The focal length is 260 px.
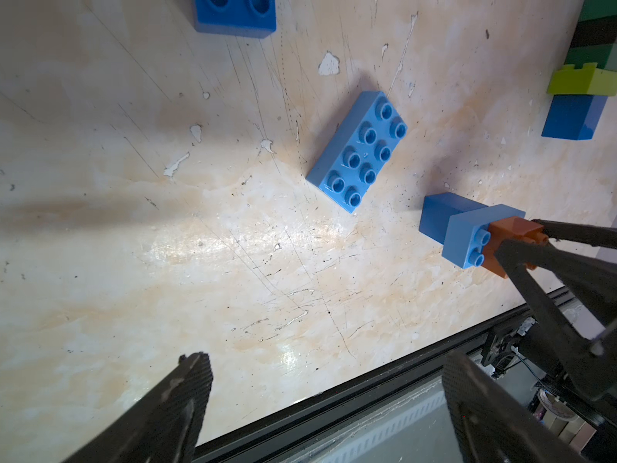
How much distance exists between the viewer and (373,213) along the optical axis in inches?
7.85

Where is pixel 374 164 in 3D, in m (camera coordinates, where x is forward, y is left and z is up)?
(0.158, -0.042, 0.040)

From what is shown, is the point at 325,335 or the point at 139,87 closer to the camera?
the point at 139,87

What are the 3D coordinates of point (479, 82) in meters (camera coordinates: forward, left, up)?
(0.196, -0.138, 0.112)

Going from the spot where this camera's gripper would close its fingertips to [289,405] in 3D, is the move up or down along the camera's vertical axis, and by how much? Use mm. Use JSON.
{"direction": "down", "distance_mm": 101}

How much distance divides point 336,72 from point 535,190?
0.991 ft

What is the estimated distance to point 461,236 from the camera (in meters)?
0.174

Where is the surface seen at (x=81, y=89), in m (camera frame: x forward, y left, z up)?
(0.108, 0.091, 0.054)

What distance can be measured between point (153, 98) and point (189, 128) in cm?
1.8

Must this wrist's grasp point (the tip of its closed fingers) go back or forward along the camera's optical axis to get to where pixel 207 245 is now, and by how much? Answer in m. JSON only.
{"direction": "forward", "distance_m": 0.057}

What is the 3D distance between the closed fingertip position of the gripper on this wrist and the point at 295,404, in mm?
183

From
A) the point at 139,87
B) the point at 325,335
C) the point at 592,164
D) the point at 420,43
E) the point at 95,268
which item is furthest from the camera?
the point at 592,164

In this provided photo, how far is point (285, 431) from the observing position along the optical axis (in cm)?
25.1

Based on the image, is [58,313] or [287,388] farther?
[287,388]

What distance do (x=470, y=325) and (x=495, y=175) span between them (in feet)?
0.679

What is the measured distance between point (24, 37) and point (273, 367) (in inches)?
8.63

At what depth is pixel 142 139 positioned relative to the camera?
122 millimetres

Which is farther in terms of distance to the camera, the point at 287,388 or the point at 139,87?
the point at 287,388

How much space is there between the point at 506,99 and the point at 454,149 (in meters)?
0.069

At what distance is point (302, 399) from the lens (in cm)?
24.7

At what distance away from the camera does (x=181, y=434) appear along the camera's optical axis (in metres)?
0.085

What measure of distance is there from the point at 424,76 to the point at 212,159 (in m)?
0.151

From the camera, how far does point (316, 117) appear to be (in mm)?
152

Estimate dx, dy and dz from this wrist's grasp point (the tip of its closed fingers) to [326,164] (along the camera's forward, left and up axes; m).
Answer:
(0.054, -0.005, 0.084)

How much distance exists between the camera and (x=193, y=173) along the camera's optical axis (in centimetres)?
13.6

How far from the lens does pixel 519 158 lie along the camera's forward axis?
0.845 feet

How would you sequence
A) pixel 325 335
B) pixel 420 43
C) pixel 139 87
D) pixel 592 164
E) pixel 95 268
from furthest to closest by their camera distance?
pixel 592 164 → pixel 325 335 → pixel 420 43 → pixel 95 268 → pixel 139 87
